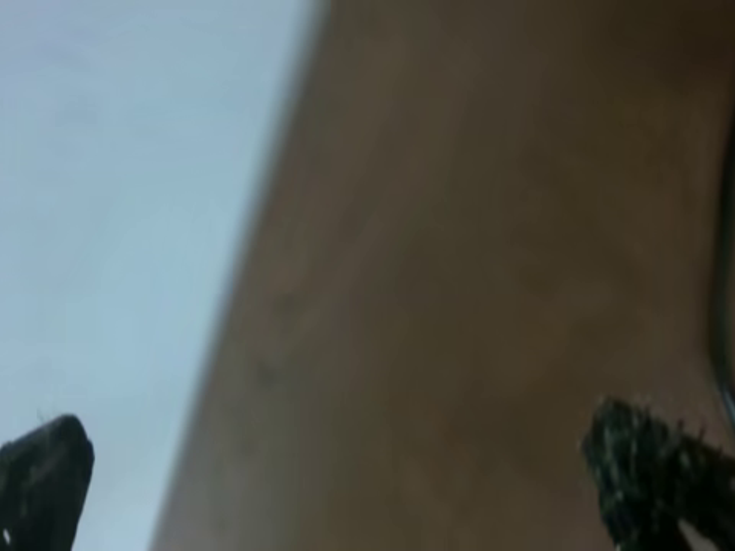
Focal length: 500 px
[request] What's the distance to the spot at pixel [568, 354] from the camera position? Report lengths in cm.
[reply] 21.8 cm
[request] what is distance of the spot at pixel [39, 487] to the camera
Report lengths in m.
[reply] 0.076 m
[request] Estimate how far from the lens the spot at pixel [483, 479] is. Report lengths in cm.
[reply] 26.1 cm
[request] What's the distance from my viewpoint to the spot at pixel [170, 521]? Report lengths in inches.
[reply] 25.6 in
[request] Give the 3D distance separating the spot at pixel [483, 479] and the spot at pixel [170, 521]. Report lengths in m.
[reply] 0.557 m
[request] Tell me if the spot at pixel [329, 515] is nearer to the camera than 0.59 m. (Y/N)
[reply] Y
